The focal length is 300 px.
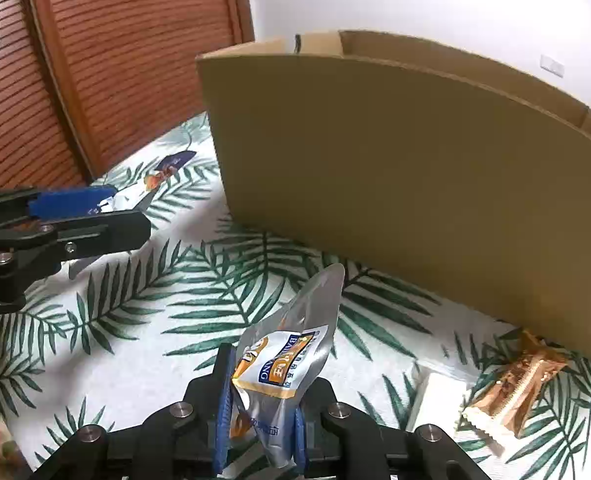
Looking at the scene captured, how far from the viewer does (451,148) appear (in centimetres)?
11.1

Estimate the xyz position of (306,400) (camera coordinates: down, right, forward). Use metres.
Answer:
(0.048, 0.004, 0.082)

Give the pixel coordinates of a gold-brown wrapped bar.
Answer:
(517,385)

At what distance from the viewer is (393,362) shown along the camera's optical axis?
14.0cm

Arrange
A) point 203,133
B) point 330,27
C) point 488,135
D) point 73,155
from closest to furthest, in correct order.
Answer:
point 488,135 < point 203,133 < point 73,155 < point 330,27

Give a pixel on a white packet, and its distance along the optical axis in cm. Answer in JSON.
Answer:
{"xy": [433, 396], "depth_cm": 11.2}

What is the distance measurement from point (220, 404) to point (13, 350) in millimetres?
191

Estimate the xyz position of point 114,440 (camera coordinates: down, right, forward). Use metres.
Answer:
(0.052, -0.047, 0.056)

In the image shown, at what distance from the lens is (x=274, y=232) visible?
210mm

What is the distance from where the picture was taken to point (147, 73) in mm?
673

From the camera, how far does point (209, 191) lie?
258mm

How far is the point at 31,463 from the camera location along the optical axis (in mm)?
81

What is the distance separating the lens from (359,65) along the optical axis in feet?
0.347

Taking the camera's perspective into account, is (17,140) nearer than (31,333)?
No

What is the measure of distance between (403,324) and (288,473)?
0.098 meters

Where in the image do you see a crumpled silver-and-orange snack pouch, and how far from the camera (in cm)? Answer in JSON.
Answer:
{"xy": [290, 342], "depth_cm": 9.7}

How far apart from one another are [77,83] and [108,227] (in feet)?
2.219

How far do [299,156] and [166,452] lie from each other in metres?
0.141

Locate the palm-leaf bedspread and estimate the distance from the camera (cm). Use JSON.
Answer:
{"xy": [148, 351], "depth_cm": 14.5}

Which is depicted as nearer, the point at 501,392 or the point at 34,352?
the point at 501,392

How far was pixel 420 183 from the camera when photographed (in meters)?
0.130
